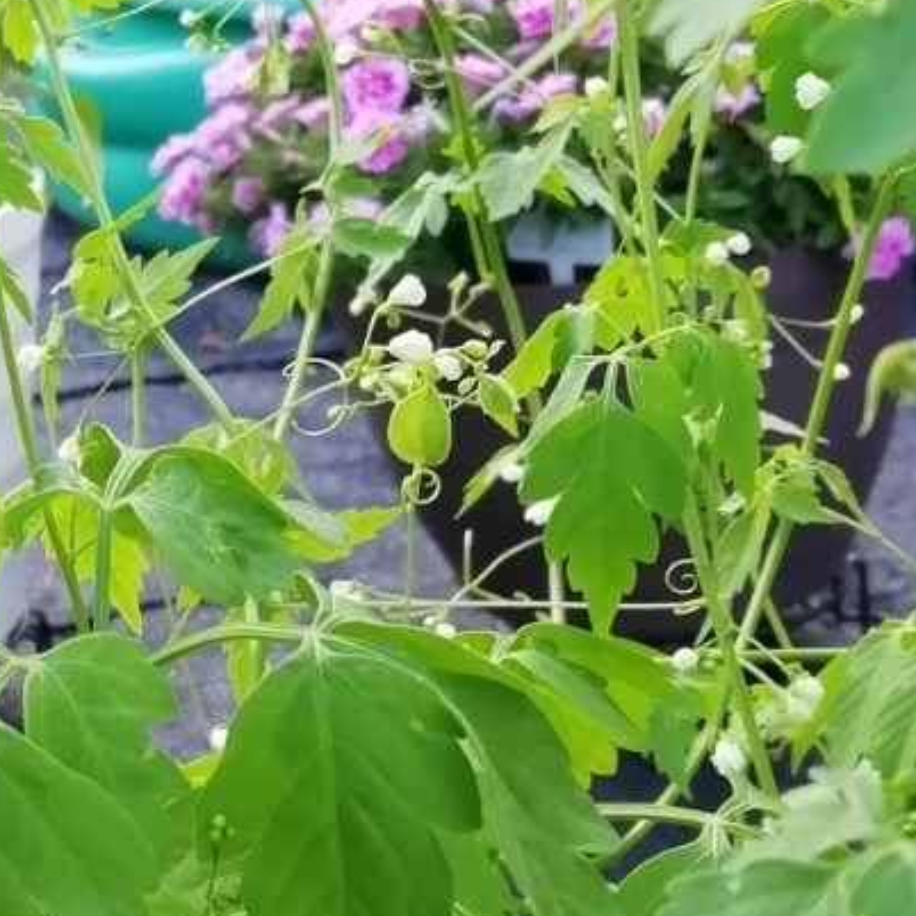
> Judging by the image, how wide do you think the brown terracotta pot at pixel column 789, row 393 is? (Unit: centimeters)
21.4 centimeters.
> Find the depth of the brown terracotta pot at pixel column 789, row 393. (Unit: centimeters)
166.2 centimeters.
